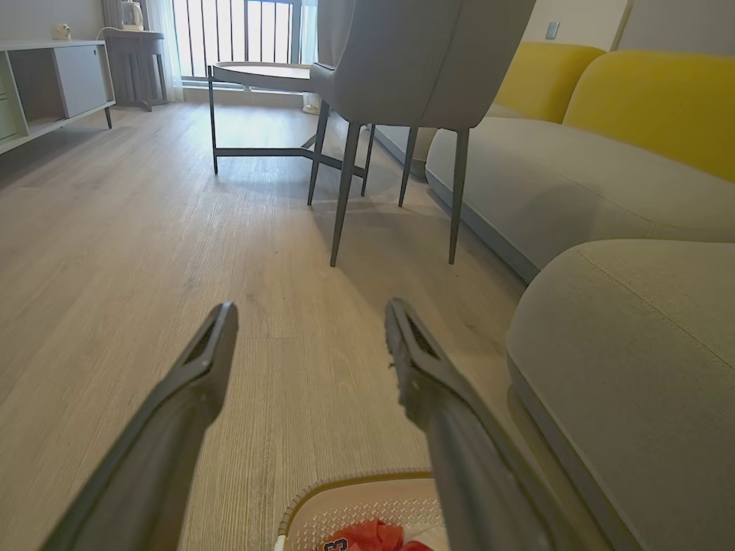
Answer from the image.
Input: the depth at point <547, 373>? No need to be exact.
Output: Roughly 0.6 meters
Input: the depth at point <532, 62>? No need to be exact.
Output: Roughly 2.0 meters
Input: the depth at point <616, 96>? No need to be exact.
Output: Roughly 1.6 meters
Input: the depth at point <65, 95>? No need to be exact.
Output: Roughly 1.6 meters
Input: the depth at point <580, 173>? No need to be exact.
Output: Roughly 1.0 meters
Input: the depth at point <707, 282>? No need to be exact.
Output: Roughly 0.5 meters
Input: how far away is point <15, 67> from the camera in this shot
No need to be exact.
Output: Roughly 1.4 meters
